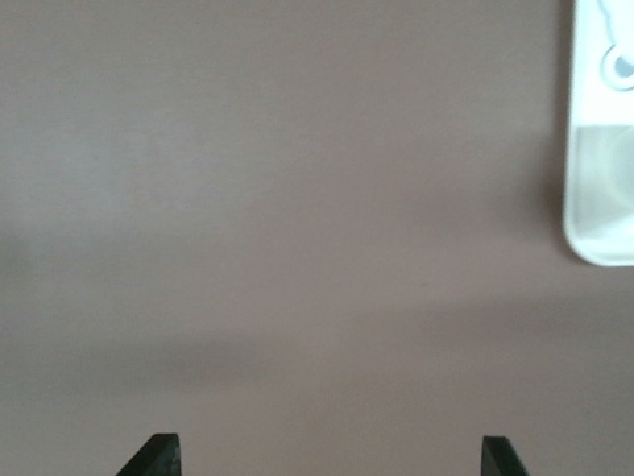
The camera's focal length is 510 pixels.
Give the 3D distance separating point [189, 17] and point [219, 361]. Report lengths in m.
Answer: 0.237
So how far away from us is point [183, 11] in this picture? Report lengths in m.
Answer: 0.351
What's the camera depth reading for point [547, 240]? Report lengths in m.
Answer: 0.346
